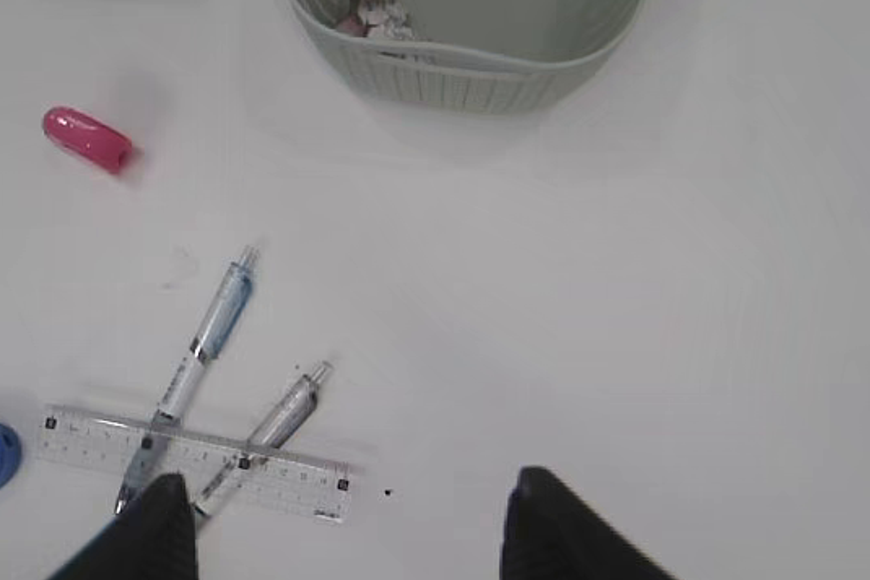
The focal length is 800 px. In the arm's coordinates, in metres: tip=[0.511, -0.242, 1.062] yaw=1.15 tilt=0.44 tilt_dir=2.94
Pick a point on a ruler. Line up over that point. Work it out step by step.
Ruler: pixel (301, 484)
Where the gripper would land: (393, 380)
Gap right in the image ≈ -0.045 m
Gap up in the image ≈ -0.051 m
Image right, in the arm's axes = (cos(yaw), sin(yaw)) = (cos(1.15), sin(1.15)) = (0.408, 0.913)
Image up, in the arm's axes = (-sin(yaw), cos(yaw)) = (-0.913, 0.408)
Move = gap right × image right + gap up × image up = -0.045 × (0.408, 0.913) + (-0.051) × (-0.913, 0.408) = (0.028, -0.062) m
New position = tip + move = (0.511, -0.242) + (0.028, -0.062) = (0.539, -0.304) m
Length of the move = √(0.028² + (-0.062)²) = 0.068 m
Lined up to begin with (within 0.02 m)? 0.068 ≥ 0.02, so no
